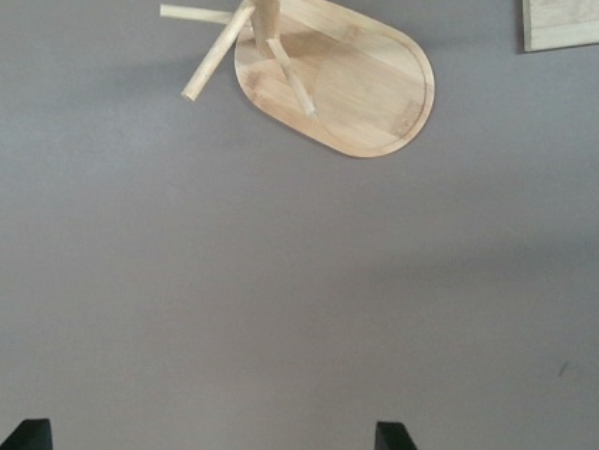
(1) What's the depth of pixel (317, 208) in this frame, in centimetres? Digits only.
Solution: 62.5
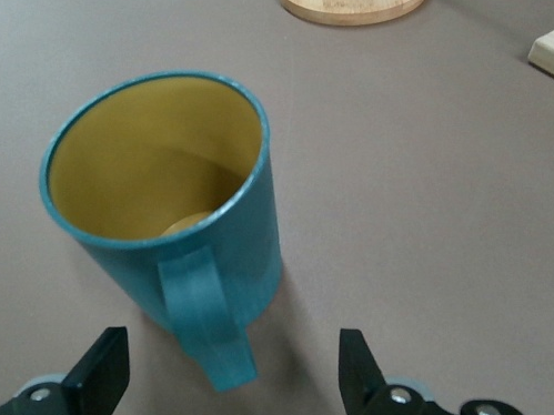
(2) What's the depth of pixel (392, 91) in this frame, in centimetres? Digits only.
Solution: 29.9
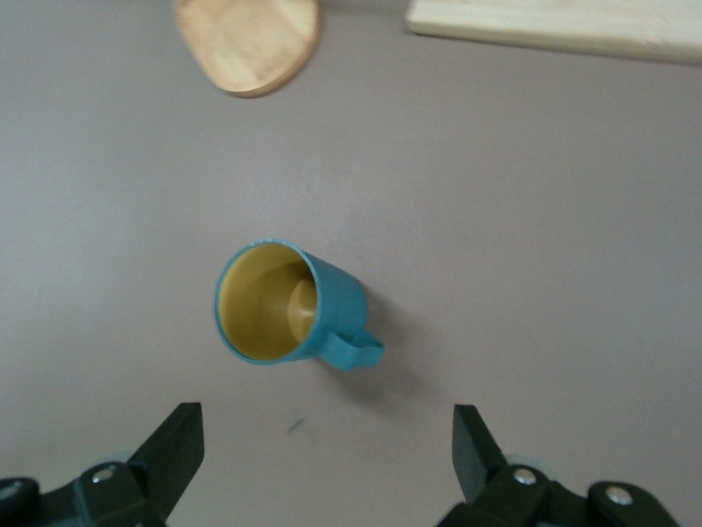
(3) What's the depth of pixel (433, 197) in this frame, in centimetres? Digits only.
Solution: 34.9
